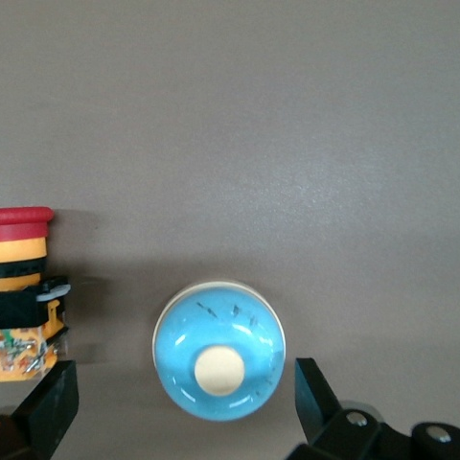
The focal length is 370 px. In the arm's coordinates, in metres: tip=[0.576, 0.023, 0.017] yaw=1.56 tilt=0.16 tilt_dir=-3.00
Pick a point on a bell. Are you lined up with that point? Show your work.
Bell: at (220, 351)
Where the gripper would land: (185, 366)
Gap right in the picture ≈ 0.016 m
Gap up in the picture ≈ 0.010 m
Picture right, in the arm's axes = (cos(yaw), sin(yaw)) = (cos(1.56), sin(1.56)) = (0.011, 1.000)
Picture up, in the arm's axes = (-sin(yaw), cos(yaw)) = (-1.000, 0.011)
Move = gap right × picture right + gap up × picture up = 0.016 × (0.011, 1.000) + 0.010 × (-1.000, 0.011) = (-0.010, 0.016) m
Target = tip + move = (0.576, 0.023) + (-0.010, 0.016) = (0.566, 0.039) m
Length of the move = √((-0.010)² + 0.016²) = 0.019 m
Lined up (within 0.02 m)? 0.019 < 0.02, so yes
